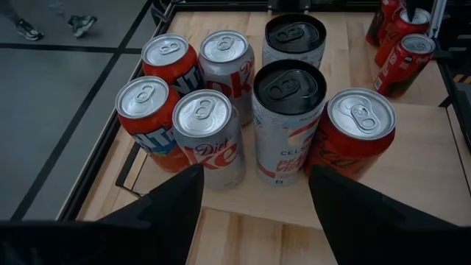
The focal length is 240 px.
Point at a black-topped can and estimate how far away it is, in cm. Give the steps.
Location: (295, 32)
Endpoints: (264, 39), (324, 41)
Size in the image = sqrt((324 - 264)^2 + (41 - 39)^2) = 60 px
Actual size: about 5.1 cm
Depth = focal length * actual size / size in the image = 240 * 5.1 / 60 = 20.4 cm
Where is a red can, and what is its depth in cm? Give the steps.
Location: (409, 58)
Endpoints: (390, 54), (417, 75)
Size in the image = sqrt((417 - 390)^2 + (75 - 54)^2) = 34 px
Actual size: about 6.3 cm
Depth = focal length * actual size / size in the image = 240 * 6.3 / 34 = 44.5 cm
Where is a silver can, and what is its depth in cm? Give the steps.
Location: (207, 124)
Endpoints: (181, 147), (241, 132)
Size in the image = sqrt((241 - 181)^2 + (147 - 132)^2) = 62 px
Actual size: about 5.7 cm
Depth = focal length * actual size / size in the image = 240 * 5.7 / 62 = 22.1 cm
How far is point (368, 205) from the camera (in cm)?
6.7
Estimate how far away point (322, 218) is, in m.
0.09
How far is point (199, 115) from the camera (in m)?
0.21
